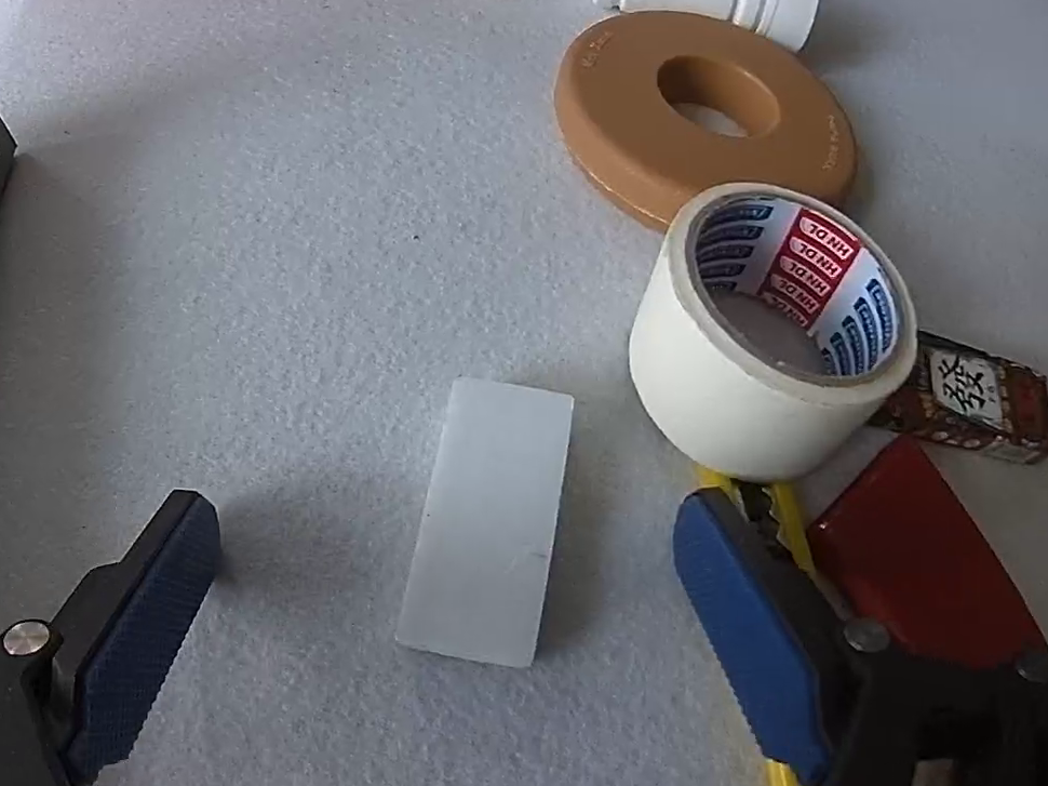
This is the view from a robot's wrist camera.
| the white block seen at (488,525) width | 2.4 centimetres |
| the cream tape roll seen at (776,325) to the white block seen at (488,525) straight line | 7.7 centimetres |
| lens-to-cream tape roll seen at (776,325) distance | 13.4 centimetres |
